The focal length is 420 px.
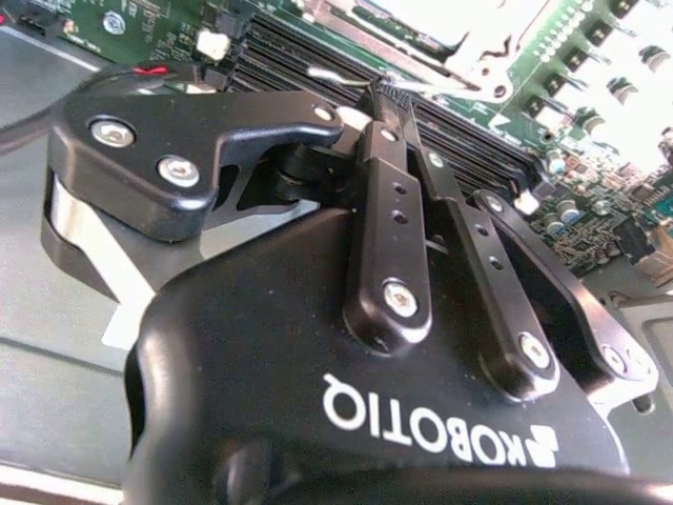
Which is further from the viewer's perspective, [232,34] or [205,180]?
[232,34]

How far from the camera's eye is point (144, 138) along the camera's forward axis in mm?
72

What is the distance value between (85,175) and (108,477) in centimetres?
6.2

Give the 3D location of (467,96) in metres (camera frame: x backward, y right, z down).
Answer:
(-0.168, 0.053, -0.063)

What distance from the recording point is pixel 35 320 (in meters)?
0.099

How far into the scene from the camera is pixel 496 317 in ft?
0.231

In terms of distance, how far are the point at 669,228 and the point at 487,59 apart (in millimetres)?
130

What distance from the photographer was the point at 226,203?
99 millimetres

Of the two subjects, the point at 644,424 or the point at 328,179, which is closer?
the point at 328,179

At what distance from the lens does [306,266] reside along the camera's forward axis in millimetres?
69

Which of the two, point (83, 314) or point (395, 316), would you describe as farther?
point (83, 314)

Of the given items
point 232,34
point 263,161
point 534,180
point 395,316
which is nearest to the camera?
point 395,316

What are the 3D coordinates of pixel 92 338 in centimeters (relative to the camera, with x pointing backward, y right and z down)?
(-10.3, -6.1, 2.2)

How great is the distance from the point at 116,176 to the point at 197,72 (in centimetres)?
10.3

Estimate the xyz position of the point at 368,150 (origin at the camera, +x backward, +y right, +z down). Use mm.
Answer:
(-99, 8, -24)

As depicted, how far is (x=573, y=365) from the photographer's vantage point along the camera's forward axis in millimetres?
82

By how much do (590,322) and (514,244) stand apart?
0.023 meters

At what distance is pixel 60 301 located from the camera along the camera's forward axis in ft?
0.345

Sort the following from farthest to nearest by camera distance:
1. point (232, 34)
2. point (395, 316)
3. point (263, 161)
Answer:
point (232, 34) → point (263, 161) → point (395, 316)

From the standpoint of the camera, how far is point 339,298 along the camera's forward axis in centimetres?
6.7

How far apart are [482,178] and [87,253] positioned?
16.7 cm

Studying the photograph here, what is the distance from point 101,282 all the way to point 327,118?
62 mm

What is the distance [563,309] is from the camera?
0.090 metres
